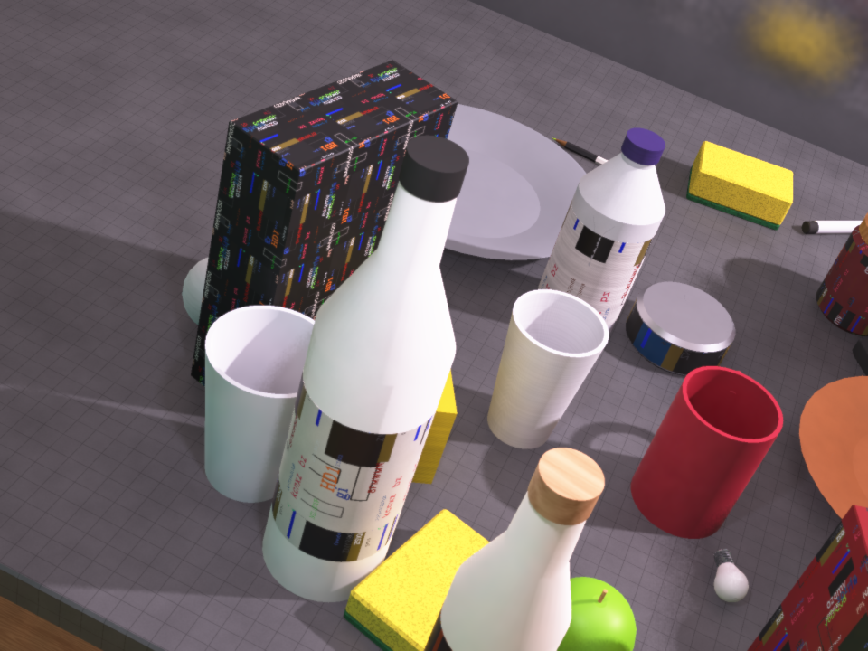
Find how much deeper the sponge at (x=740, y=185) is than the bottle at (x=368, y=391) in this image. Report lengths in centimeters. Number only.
54.6
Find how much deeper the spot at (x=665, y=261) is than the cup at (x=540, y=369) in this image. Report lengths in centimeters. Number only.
28.5
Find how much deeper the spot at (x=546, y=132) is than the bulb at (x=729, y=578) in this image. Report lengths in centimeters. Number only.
42.2
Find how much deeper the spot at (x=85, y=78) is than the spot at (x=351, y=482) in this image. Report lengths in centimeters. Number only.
43.0
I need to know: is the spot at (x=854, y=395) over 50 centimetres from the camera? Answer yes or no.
Yes
